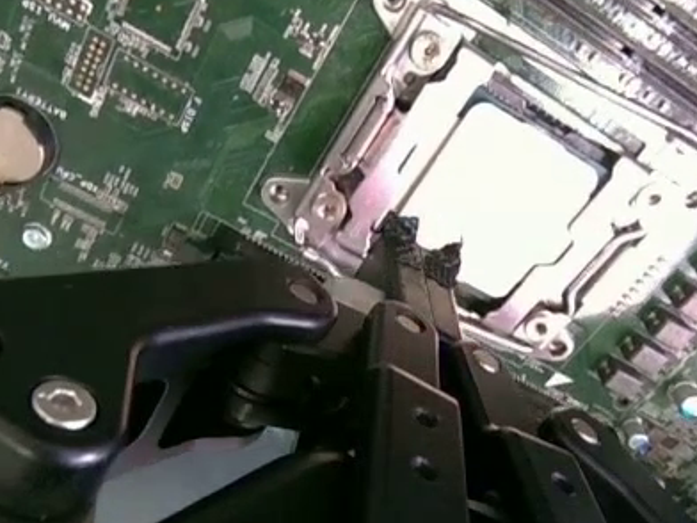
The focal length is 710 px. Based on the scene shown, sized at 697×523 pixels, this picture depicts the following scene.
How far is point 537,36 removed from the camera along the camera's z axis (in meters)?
0.17

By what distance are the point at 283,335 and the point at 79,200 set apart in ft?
0.35

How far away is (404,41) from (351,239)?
51 millimetres

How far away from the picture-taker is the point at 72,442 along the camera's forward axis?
0.221 feet

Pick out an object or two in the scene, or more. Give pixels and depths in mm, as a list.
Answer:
- cpu cover (649, 212): 182 mm

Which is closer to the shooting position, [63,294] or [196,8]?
[63,294]

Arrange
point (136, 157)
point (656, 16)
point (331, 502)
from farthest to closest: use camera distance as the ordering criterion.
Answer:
point (136, 157)
point (656, 16)
point (331, 502)

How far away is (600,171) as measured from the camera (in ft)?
0.58

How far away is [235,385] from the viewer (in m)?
0.11

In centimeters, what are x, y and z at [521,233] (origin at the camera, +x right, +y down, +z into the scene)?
(4.5, -0.7, 18.5)

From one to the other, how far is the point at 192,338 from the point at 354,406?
0.080 feet

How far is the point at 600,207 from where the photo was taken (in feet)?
0.60

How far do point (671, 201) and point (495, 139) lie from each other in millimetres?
50

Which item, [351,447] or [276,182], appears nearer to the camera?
[351,447]

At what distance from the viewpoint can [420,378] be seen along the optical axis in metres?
0.10

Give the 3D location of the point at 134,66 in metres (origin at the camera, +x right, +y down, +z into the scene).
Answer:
(-0.052, -0.047, 0.175)

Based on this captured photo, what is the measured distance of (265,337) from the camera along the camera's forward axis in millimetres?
106

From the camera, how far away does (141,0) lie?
6.63 inches
